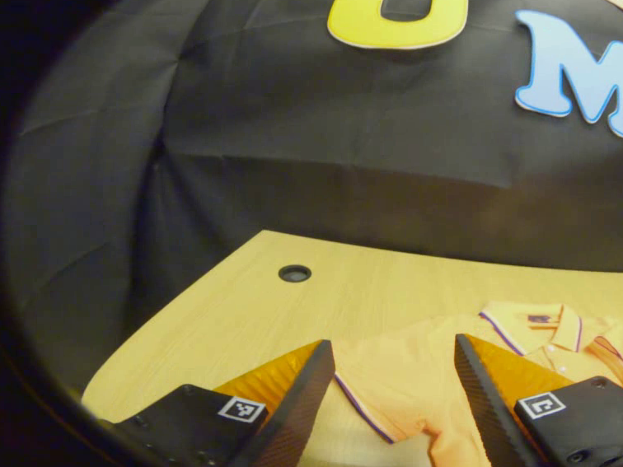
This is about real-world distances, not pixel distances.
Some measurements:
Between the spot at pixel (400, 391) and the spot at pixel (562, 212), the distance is 50.7 cm.
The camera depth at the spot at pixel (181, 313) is 34.3 cm.
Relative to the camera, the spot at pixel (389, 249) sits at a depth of 54.1 cm.
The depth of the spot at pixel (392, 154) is 46.5 cm.
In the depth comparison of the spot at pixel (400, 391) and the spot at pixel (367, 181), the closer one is the spot at pixel (400, 391).
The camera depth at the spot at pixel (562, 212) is 35.6 cm.
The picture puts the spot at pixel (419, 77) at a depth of 39.3 cm.
